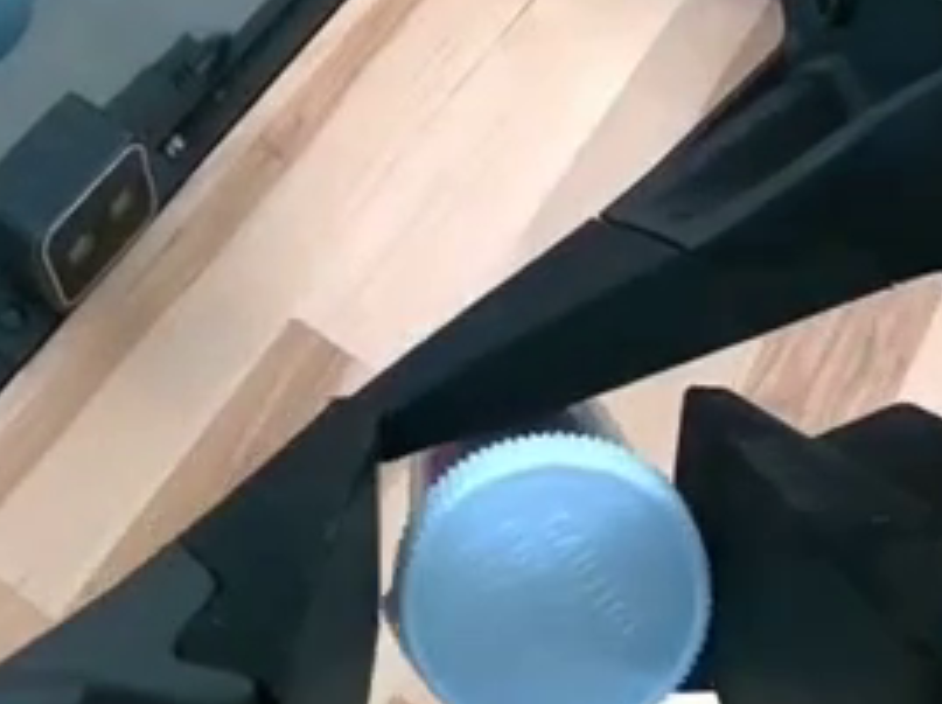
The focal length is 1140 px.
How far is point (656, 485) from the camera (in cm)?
9.7
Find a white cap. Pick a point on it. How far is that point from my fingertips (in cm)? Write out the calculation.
Where the fingertips would meet: pixel (524, 450), depth ≈ 10.9 cm
White cap: pixel (551, 583), depth ≈ 9.8 cm
Ahead = object depth - fingertip depth = 9.8 - 10.9 = -1.1 cm
Right of the fingertips ≈ 0.1 cm
Down from the fingertips ≈ 0.9 cm
Distance = √(ahead² + right² + down²) = √((-1.1)² + 0.1² + 0.9²) = 1.4 cm
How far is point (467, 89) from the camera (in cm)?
40.0
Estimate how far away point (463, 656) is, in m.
0.099
